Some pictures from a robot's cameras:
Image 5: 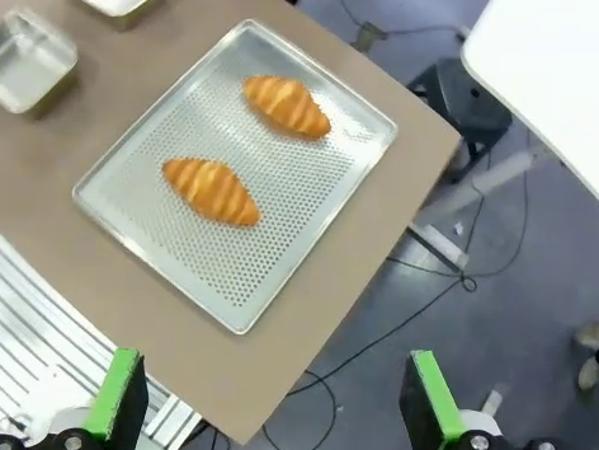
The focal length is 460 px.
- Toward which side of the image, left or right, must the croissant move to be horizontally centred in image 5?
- right
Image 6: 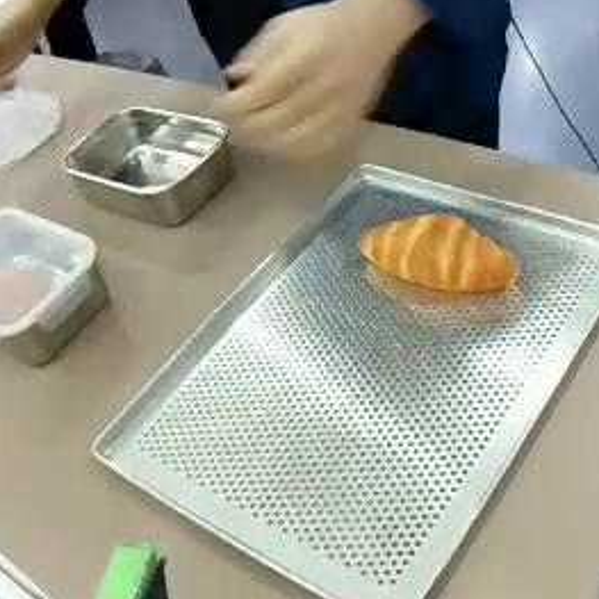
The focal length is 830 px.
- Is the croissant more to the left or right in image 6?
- right
